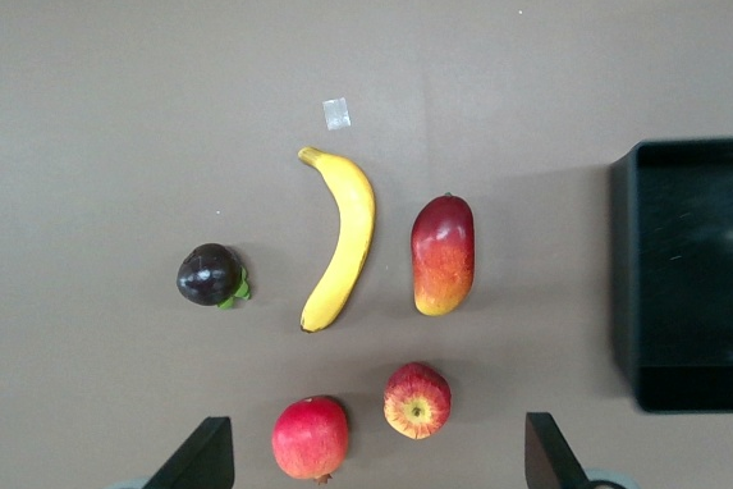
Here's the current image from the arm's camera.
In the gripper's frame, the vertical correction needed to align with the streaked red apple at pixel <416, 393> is 11.6 cm down.
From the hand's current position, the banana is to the left.
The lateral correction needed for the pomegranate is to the left.
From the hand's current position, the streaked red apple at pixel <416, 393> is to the right.
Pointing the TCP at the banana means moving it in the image up.
